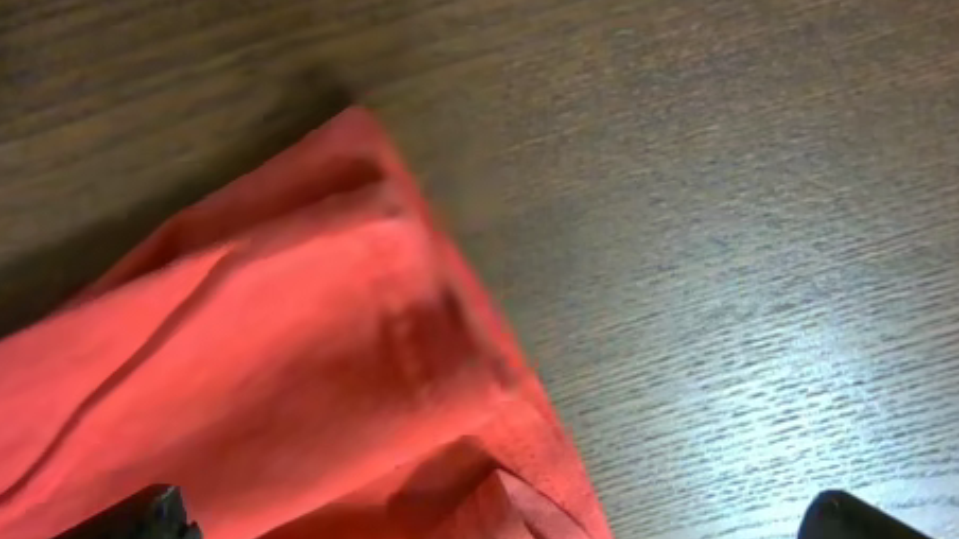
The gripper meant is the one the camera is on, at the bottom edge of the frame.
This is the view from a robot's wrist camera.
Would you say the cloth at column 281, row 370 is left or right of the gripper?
left
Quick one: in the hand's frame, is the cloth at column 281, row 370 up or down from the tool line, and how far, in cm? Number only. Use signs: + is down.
2.1
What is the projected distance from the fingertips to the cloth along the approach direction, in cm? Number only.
7.2
